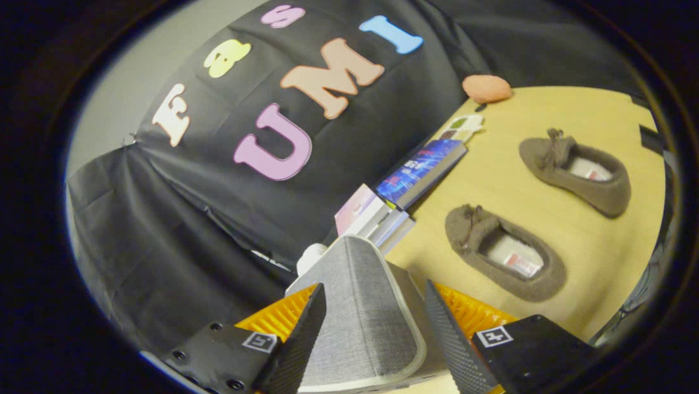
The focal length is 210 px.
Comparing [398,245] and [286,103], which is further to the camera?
[286,103]

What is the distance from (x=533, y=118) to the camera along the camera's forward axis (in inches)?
13.51

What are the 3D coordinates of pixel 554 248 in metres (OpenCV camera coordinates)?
(0.261, 0.073, 0.164)

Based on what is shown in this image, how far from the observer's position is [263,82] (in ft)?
2.351

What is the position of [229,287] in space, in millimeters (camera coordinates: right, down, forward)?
(-532, 426, 716)

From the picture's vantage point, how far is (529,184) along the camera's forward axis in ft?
0.869

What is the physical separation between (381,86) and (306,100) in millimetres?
316

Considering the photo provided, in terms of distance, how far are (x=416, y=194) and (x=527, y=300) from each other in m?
0.383

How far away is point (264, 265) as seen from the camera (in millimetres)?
954

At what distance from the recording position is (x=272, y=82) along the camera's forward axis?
721 mm

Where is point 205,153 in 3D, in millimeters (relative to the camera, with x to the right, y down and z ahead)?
(-683, -239, 795)

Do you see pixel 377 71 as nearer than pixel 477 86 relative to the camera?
No

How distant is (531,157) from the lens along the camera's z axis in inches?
9.43

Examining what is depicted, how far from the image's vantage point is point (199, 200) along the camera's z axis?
2.749 ft

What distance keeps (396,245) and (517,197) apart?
0.970 feet

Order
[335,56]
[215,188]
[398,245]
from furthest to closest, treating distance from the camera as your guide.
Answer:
[215,188]
[335,56]
[398,245]

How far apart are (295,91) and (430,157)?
62.5 cm

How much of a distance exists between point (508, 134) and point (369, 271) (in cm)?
50.4

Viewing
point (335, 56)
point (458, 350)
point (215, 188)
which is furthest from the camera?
point (215, 188)

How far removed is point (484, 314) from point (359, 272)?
17.5 centimetres

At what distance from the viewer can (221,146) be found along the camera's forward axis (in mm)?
796

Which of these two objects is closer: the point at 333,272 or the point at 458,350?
the point at 458,350

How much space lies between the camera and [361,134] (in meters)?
0.833
